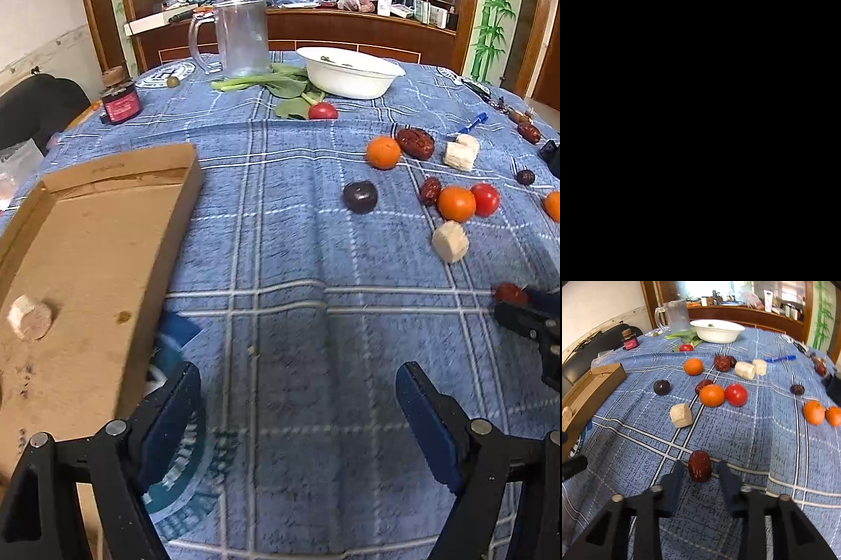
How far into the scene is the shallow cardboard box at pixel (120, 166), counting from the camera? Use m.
0.240 metres
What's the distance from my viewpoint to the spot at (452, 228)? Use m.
0.179 metres
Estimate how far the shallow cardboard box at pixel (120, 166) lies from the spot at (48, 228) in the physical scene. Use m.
0.109 metres
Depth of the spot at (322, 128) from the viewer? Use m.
0.292 metres
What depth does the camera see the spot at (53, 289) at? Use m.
0.198 metres
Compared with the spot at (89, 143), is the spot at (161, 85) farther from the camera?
yes
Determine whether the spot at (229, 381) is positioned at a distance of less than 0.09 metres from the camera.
no
